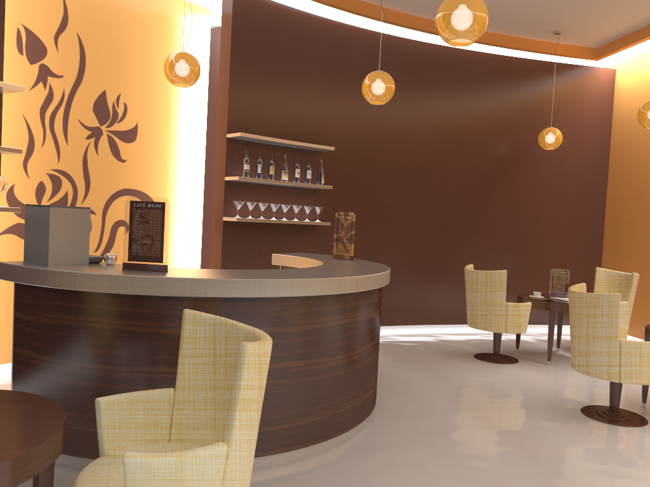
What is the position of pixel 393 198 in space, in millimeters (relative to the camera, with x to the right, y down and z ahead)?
(885, -583, 7232)

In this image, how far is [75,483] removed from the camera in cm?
199

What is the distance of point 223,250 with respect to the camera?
595cm

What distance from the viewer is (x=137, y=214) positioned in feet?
10.4

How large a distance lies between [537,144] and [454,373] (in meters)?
3.94

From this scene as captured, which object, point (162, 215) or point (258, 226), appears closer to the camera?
point (162, 215)

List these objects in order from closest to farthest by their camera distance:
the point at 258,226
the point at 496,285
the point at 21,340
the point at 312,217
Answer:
1. the point at 21,340
2. the point at 496,285
3. the point at 258,226
4. the point at 312,217

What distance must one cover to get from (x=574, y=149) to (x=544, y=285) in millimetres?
1970

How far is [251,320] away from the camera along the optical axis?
3091 millimetres

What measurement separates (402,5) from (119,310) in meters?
5.21

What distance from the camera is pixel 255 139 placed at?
594cm

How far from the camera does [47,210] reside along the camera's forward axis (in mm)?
3153

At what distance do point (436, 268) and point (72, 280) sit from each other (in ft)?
17.7

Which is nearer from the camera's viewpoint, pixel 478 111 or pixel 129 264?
pixel 129 264

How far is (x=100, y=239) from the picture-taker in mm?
5671

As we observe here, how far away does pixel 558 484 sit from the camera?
3207 mm

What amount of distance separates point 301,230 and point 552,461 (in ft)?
12.6

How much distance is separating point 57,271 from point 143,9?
3904 mm

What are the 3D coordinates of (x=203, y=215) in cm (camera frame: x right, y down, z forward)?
(-157, -37, 728)

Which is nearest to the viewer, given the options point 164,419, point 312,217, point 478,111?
point 164,419

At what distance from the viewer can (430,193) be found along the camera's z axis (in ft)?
24.4

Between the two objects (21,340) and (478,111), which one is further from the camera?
(478,111)

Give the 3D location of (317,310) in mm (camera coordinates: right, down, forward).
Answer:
(-47, 394, 3314)
